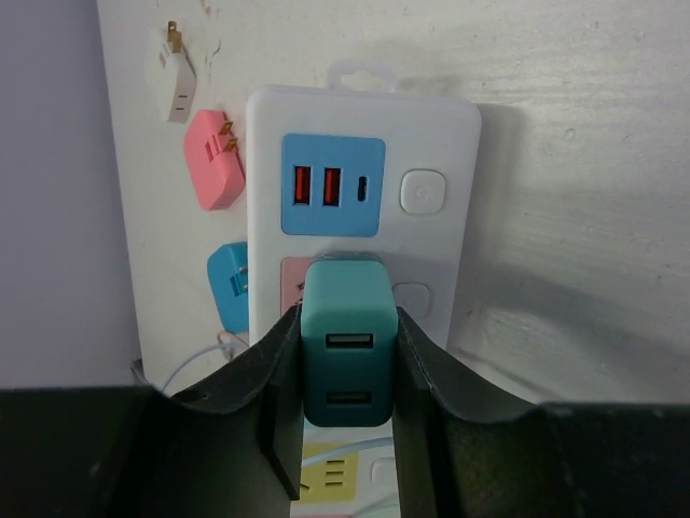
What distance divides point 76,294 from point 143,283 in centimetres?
11.8

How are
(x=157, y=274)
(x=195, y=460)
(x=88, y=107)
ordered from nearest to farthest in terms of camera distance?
1. (x=195, y=460)
2. (x=157, y=274)
3. (x=88, y=107)

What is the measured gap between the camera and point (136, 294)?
607mm

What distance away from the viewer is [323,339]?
109 millimetres

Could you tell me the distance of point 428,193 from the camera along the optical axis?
0.466ft

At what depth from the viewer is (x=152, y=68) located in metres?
0.357

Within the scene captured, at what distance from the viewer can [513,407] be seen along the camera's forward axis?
0.110 ft

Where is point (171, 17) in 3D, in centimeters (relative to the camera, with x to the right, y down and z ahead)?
(-14.9, -20.3, 34.4)

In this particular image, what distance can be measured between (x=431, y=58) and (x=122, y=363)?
26.36 inches

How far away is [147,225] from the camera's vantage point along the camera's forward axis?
1.638ft

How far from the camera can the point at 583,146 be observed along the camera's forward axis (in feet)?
0.438

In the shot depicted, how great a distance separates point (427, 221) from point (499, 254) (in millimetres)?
36

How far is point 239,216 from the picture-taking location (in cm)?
31.7

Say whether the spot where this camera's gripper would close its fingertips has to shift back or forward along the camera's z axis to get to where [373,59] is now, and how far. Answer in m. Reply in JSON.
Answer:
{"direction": "forward", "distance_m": 0.043}

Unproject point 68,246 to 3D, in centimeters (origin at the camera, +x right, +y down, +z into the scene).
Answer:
(-38.9, -2.6, 57.2)

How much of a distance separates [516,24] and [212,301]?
12.92 inches

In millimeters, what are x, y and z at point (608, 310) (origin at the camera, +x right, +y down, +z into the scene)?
(83, 14, 137)

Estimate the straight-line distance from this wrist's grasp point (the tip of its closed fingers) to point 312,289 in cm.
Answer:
3.0

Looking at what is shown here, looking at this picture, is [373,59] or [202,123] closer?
[373,59]

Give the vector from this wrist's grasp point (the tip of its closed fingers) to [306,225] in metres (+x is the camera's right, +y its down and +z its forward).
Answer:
(-0.014, -0.032, -0.007)

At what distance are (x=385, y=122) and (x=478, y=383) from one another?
0.280 ft

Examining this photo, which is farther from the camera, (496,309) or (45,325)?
(45,325)

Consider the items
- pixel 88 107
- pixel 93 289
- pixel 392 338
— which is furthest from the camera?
pixel 93 289

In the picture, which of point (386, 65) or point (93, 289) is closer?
point (386, 65)

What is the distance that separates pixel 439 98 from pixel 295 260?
0.071 m

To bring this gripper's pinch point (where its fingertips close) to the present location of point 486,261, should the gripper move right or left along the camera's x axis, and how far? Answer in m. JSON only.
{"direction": "right", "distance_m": 0.054}

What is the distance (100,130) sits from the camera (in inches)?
22.04
